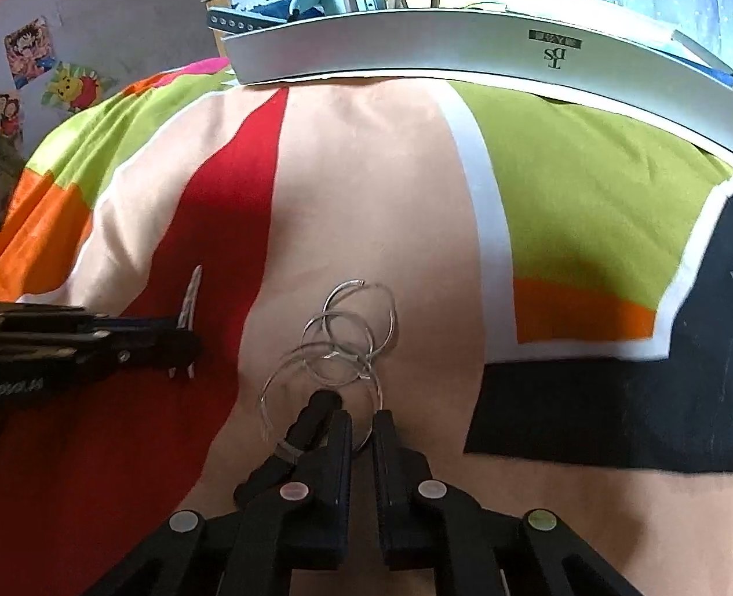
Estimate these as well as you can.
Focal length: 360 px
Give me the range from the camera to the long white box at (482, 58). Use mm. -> 133 millimeters.
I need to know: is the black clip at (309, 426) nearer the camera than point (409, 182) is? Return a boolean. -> True
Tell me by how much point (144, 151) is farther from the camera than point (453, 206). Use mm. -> 70 millimeters.
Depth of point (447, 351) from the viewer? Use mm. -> 123 millimeters.
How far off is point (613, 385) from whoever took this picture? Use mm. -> 91 millimeters.
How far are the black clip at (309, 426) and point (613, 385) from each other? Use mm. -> 106 millimeters.
